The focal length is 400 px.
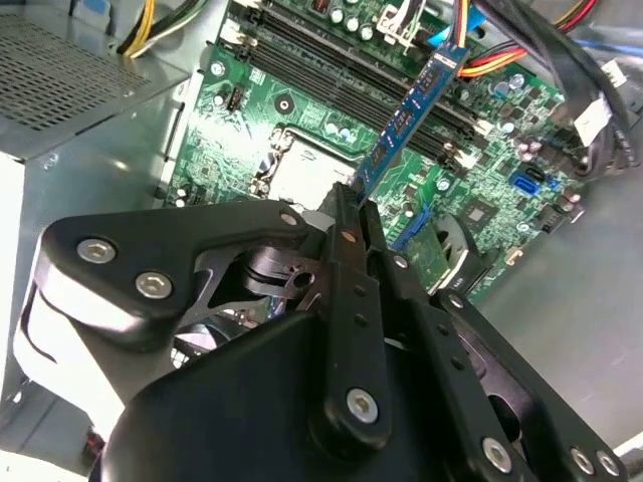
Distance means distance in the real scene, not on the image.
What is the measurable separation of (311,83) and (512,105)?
119 millimetres

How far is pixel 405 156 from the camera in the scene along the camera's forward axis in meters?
0.253

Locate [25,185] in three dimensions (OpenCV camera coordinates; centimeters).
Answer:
(-9.0, -1.6, 12.0)

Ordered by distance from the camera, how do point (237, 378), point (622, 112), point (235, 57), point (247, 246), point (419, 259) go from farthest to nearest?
point (419, 259), point (235, 57), point (622, 112), point (247, 246), point (237, 378)

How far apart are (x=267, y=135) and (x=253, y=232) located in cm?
16.2

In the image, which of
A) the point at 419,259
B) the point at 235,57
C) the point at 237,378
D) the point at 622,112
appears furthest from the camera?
the point at 419,259

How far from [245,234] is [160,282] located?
30mm

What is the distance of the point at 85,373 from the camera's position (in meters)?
0.070

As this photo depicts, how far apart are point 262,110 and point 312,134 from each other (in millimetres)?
34

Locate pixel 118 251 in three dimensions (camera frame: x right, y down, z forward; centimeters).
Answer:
(-3.9, 0.3, 7.6)

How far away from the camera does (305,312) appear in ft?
0.298

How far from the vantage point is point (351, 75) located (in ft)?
0.743

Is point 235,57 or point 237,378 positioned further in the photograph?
point 235,57

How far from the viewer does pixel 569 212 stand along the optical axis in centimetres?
25.6

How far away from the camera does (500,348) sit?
107 mm

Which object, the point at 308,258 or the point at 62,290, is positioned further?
the point at 308,258

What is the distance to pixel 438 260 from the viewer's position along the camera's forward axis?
0.224 metres

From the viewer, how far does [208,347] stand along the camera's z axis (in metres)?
0.260

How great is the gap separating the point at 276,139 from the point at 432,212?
0.115 metres

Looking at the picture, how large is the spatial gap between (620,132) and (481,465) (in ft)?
0.600

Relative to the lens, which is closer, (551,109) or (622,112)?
(622,112)

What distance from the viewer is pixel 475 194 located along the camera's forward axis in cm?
26.4

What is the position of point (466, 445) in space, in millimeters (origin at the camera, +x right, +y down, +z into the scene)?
(25, 35, 66)
